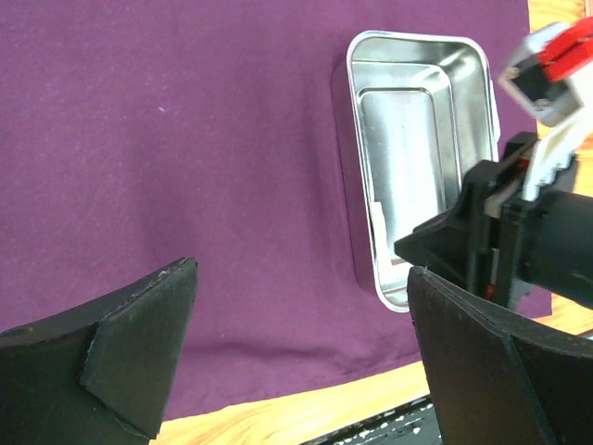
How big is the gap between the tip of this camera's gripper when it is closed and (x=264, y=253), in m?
0.162

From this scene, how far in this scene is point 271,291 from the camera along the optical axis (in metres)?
0.310

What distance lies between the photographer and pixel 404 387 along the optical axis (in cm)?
36.7

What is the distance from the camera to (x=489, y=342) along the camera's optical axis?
0.273 ft

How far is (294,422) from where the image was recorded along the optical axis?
322mm

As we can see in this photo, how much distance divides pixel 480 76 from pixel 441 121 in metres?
0.055

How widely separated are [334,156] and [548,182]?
0.595 feet

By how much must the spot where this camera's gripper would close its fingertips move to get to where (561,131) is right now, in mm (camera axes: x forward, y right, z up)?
(12, 118, 61)

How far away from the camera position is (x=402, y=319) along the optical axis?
0.359 metres

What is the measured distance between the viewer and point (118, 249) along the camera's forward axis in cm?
26.6

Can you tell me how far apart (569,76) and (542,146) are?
32mm

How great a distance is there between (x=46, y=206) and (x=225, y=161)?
0.428ft

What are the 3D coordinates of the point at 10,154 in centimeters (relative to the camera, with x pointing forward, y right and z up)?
(24.2, -19.8, 4.8)

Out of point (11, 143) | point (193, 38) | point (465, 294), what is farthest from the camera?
point (193, 38)

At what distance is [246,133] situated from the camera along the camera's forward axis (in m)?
0.303

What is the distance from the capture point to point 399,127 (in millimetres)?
362

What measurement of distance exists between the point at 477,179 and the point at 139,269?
23.7 centimetres

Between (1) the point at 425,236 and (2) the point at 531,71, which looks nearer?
(2) the point at 531,71

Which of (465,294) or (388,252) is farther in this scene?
(388,252)

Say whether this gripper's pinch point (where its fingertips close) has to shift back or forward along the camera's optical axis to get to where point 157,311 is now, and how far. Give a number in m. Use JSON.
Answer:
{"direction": "back", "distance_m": 0.038}

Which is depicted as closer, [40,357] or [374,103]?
[40,357]

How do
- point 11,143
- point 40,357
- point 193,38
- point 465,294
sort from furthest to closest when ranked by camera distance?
point 193,38 > point 11,143 > point 465,294 > point 40,357

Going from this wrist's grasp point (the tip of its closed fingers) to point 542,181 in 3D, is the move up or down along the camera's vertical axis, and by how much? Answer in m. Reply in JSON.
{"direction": "up", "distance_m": 0.042}

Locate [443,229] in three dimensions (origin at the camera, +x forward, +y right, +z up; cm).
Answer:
(23.8, 9.3, -0.2)

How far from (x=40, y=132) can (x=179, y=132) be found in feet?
0.304

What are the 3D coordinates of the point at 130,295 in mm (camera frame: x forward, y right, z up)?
(102, -49, -20)

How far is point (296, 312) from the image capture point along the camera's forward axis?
1.043 feet
